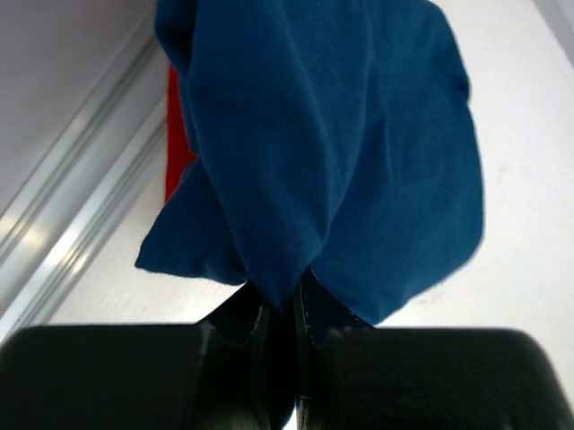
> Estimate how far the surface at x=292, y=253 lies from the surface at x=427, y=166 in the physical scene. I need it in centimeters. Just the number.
15
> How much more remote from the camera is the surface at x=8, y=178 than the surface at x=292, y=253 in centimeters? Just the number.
11
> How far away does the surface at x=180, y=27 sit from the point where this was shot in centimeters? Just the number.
13
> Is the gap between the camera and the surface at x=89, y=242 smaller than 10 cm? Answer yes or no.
no
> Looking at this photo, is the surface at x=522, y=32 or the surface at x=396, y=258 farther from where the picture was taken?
surface at x=522, y=32
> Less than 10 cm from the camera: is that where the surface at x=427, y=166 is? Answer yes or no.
no
